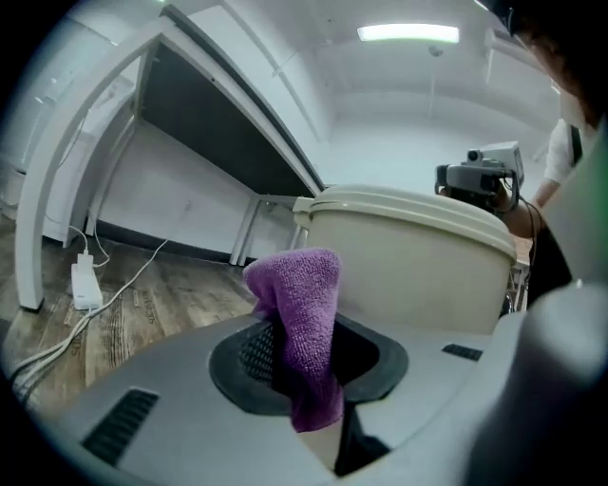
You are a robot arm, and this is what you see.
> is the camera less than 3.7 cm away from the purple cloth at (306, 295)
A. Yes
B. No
B
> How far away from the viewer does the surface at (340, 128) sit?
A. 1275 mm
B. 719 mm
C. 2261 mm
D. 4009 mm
C
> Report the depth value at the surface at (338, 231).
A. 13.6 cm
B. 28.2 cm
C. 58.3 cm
A
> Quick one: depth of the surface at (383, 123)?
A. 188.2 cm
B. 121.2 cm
A
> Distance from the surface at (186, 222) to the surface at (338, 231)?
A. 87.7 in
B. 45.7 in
B
